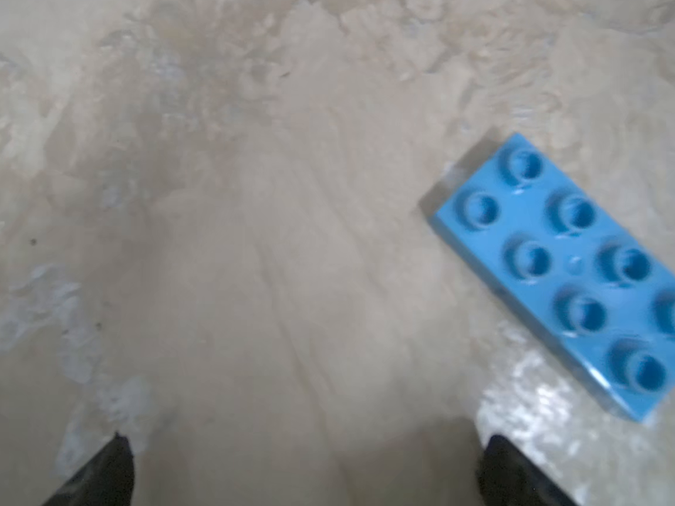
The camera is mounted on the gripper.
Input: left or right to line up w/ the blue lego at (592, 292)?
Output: right
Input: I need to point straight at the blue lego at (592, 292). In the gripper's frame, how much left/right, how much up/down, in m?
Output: right by 0.069, up by 0.033
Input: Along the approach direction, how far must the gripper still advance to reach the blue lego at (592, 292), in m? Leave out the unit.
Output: 0.015
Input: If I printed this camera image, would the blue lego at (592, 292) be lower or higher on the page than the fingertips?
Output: higher
